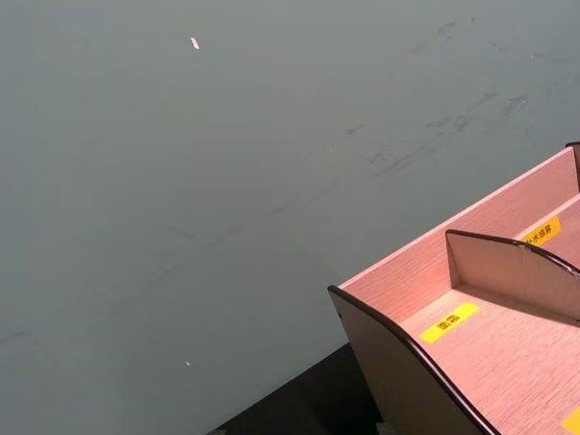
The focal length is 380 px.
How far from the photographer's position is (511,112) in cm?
46.1

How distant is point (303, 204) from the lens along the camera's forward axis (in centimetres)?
40.1

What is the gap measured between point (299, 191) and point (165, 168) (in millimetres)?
134

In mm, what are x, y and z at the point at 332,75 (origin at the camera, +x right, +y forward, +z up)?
(44, 385, 146)

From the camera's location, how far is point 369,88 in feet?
1.309

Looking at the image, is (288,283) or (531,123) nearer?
(288,283)

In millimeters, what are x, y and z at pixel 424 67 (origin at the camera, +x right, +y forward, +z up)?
(150, 414, 166)

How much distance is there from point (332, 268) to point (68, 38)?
13.05 inches

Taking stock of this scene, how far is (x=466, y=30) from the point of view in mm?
421

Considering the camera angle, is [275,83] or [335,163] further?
[335,163]

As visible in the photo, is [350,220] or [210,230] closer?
[210,230]

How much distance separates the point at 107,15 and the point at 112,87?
2.30 inches

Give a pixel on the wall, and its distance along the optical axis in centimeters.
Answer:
[224, 175], 37.1 centimeters

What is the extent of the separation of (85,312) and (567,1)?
649mm

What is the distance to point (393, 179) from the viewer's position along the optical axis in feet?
1.405

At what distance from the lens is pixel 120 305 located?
365 mm

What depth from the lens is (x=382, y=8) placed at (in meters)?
0.386

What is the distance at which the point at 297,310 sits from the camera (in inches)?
16.62
